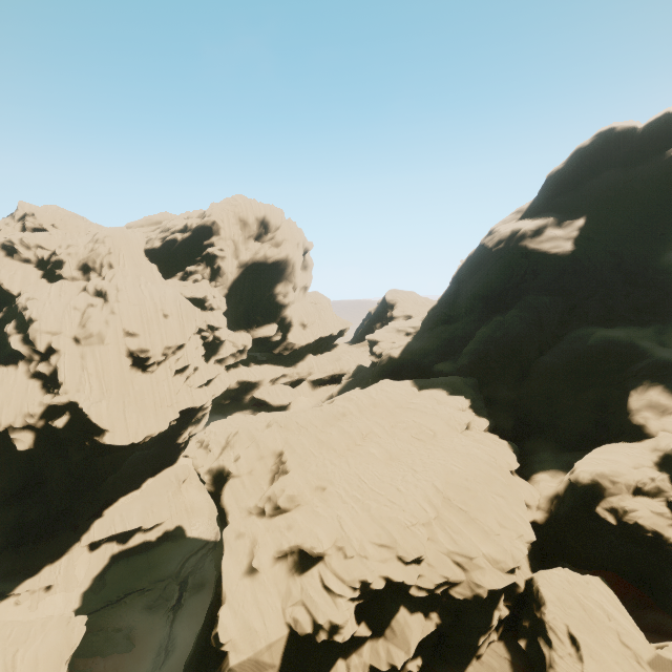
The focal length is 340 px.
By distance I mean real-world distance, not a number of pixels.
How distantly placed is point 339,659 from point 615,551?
61.5 feet

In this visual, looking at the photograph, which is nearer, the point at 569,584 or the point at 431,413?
the point at 569,584

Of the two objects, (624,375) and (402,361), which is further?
(402,361)

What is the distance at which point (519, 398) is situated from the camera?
3522 centimetres

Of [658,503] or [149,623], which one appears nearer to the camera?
[658,503]

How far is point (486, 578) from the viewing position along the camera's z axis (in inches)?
740

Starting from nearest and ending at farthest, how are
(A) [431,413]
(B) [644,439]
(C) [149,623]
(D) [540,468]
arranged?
(B) [644,439]
(D) [540,468]
(A) [431,413]
(C) [149,623]

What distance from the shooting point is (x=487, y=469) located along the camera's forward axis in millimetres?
24469

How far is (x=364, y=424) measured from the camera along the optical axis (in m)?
32.3

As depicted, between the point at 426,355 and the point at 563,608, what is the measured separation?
32510 mm

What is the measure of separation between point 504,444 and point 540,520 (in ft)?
21.9

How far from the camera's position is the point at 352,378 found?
7356cm

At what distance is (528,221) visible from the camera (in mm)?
42062

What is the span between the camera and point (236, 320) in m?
78.1

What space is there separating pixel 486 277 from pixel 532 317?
835 centimetres

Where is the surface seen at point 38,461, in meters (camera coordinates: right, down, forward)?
(-36.10, 15.22, 40.75)

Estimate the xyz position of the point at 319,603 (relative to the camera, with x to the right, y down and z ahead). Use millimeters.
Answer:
(-917, 15049, 18922)

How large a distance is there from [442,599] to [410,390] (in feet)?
66.7

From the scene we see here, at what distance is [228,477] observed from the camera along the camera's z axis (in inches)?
1195

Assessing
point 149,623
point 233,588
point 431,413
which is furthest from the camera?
point 149,623

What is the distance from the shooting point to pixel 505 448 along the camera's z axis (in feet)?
94.5

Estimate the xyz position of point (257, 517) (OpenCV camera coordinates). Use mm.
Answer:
(-6024, 13948, 25875)

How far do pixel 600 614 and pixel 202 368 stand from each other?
58.2 metres
